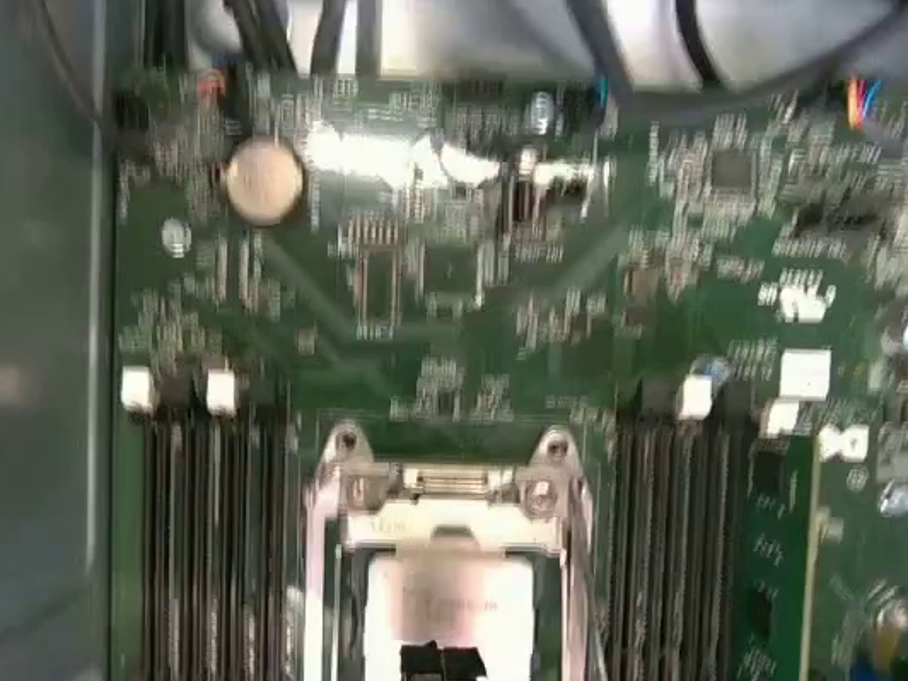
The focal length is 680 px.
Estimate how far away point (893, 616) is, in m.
0.186
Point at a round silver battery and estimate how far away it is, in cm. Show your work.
Pixel: (263, 178)
Endpoints: (245, 217), (282, 144)
Span in the image = √((282 - 245)² + (217 - 144)²) = 82 px
Real span ≈ 2.1 cm
Distance from the camera = focal length · real span / span in the image = 680 · 2.1 / 82 = 17.4 cm
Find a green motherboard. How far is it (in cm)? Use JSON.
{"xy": [442, 275], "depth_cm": 18.1}
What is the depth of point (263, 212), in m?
0.174
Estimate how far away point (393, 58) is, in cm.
19.3
